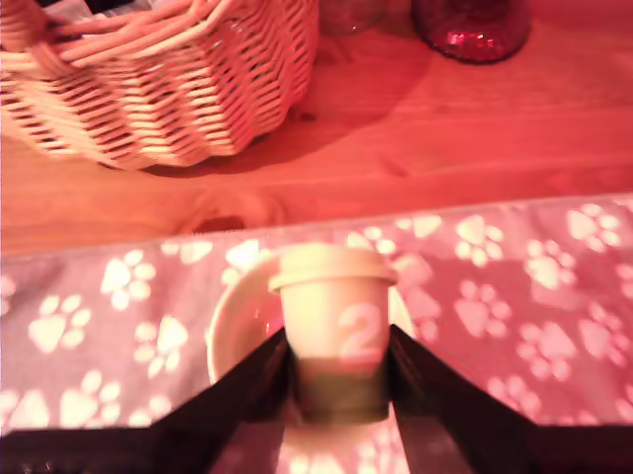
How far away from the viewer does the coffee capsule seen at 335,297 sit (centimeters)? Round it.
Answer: 11 centimeters
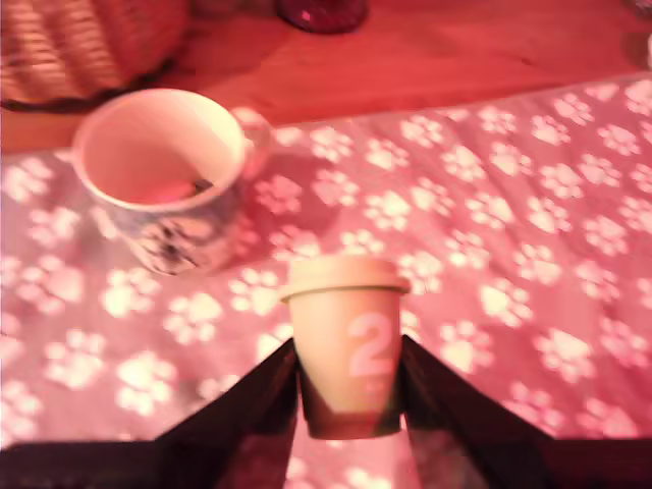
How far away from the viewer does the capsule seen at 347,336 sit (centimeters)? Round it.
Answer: 11 centimeters
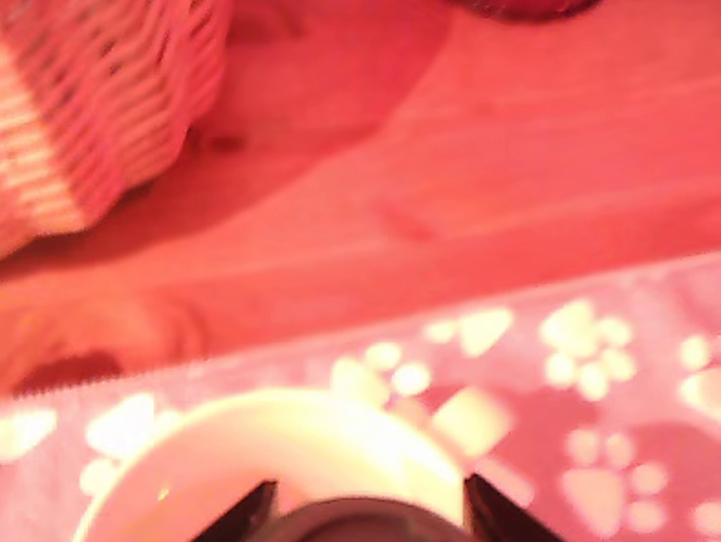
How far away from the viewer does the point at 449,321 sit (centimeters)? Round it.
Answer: 26 centimeters
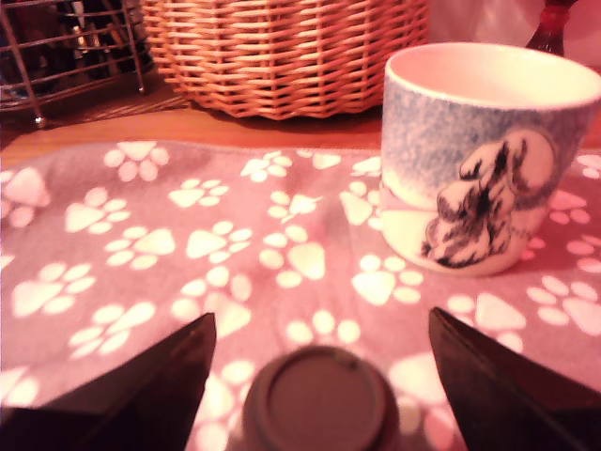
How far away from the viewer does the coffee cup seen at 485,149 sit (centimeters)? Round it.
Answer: 15 centimeters
